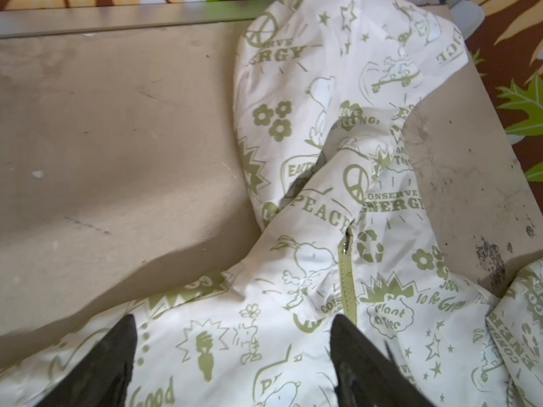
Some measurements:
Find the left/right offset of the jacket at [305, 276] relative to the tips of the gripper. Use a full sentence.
Compared with the fingertips, the jacket at [305, 276] sits off to the side by 4.7 centimeters to the right.
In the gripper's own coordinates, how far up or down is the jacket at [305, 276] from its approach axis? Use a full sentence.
For the arm to point straight at the jacket at [305, 276], its up/down shift in the tool frame is 3.8 centimeters down.
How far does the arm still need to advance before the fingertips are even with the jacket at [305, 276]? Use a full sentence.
The remaining forward travel before the fingers are even with the jacket at [305, 276] is 6.3 centimeters.
